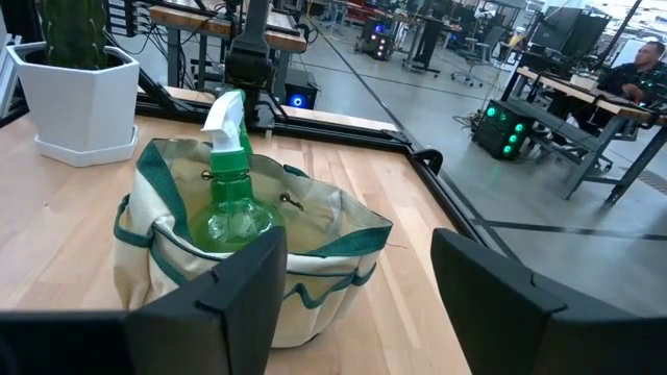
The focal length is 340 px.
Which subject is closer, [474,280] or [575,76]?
[474,280]

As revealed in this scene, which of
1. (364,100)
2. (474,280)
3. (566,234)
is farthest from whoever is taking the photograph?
(364,100)

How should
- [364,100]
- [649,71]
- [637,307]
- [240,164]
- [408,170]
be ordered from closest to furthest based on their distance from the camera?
[240,164]
[408,170]
[637,307]
[649,71]
[364,100]

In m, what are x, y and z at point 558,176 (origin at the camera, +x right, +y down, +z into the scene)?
(2.262, -0.098, 3.343)

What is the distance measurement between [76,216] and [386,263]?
37.9cm

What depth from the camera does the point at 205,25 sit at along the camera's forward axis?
165.3 centimetres

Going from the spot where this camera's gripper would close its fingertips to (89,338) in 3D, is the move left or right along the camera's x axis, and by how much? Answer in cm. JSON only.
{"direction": "left", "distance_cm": 3.5}

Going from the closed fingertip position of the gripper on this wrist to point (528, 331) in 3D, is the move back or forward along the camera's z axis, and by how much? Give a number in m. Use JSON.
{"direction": "back", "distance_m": 0.047}

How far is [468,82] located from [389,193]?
564.4cm

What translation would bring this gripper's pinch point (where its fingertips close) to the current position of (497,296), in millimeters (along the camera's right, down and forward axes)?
(25, 5, -38)

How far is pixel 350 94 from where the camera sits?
3963 millimetres

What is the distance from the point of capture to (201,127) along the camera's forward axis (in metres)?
0.660

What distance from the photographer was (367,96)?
409.6 centimetres

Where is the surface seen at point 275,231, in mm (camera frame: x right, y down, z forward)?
(-17, 14, 101)

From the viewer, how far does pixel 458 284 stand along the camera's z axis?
0.088m

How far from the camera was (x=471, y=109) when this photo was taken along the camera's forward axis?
15.469 feet

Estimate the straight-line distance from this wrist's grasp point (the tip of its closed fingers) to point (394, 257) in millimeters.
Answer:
365

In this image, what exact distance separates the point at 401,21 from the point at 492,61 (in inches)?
60.88

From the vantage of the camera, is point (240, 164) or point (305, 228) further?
point (305, 228)

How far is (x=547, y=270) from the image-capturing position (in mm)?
1960

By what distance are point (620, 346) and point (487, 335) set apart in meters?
0.034

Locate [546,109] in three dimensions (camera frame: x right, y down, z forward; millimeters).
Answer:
(2247, -800, 3498)

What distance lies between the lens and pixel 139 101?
0.651 m

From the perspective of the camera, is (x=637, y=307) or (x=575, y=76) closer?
(x=637, y=307)

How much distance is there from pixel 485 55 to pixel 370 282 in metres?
5.744

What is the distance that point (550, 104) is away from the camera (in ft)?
11.269

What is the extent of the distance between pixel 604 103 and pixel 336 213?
306.6 centimetres
